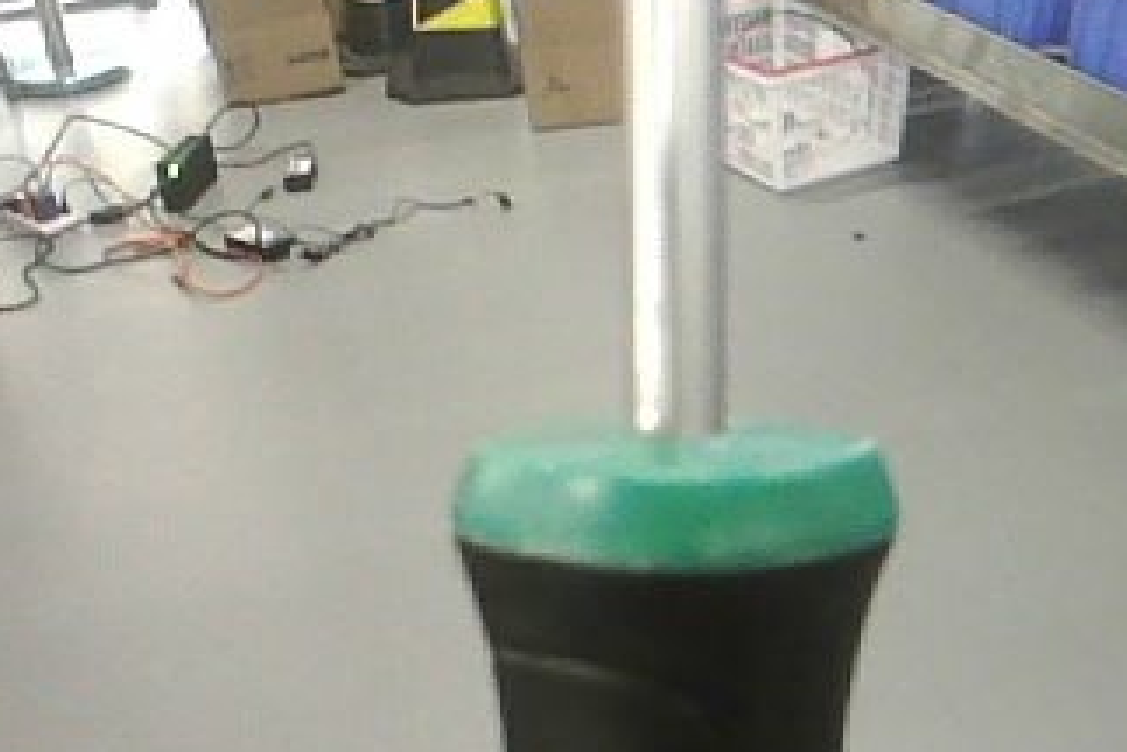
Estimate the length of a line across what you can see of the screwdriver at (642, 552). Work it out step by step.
Real span ≈ 2.5 cm
Endpoints: (463, 552), (887, 552)
Span in pixels = 887 - 463 = 424 px
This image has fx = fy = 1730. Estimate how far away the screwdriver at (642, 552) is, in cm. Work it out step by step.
Depth = focal length · real span / span in pixels = 1730 · 2.5 / 424 = 10.2 cm
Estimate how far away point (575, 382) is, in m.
2.55
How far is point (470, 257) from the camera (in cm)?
300.8
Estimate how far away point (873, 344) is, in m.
2.60
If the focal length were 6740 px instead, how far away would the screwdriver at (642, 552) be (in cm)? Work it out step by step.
Depth = focal length · real span / span in pixels = 6740 · 2.5 / 424 = 39.7 cm
